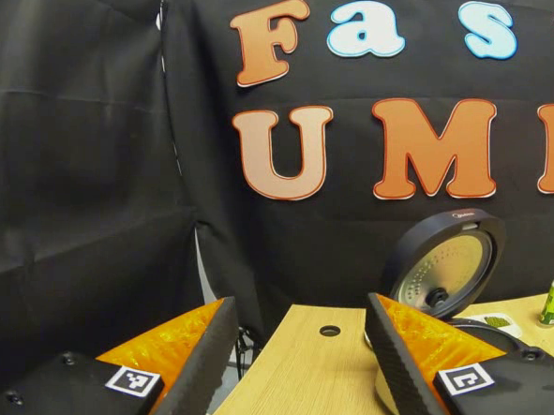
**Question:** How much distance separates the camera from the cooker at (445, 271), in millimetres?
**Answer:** 418

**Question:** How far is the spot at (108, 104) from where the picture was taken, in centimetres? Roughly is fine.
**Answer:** 70

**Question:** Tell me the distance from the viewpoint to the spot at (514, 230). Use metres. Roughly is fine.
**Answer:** 0.69

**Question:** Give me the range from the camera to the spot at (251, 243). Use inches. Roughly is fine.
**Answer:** 42

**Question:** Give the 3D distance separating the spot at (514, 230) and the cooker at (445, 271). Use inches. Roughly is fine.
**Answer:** 20

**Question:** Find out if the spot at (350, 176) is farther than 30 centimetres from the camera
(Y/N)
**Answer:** Y

